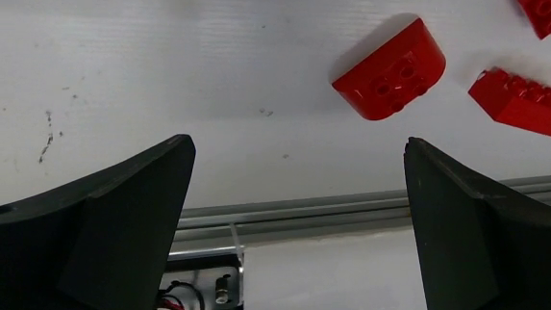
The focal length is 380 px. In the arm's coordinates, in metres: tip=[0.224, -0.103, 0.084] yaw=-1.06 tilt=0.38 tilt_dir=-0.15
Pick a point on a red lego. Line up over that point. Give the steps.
Red lego: at (405, 66)
Going straight down, the gripper lands at: (266, 62)
Gap right in the picture: about 0.072 m
Gap up in the picture: about 0.001 m
Picture right, in the arm's axes = (cos(yaw), sin(yaw)) = (cos(-1.06), sin(-1.06)) = (0.489, -0.872)
Picture up, in the arm's axes = (-sin(yaw), cos(yaw)) = (0.872, 0.489)
Move = gap right * picture right + gap up * picture up = 0.072 * (0.489, -0.872) + 0.001 * (0.872, 0.489) = (0.036, -0.062) m
Target = tip + move = (0.224, -0.103) + (0.036, -0.062) = (0.260, -0.165) m
Length of the move = sqrt(0.036^2 + (-0.062)^2) = 0.072 m
Lined up before the move (within 0.02 m)? 0.072 >= 0.02, so no
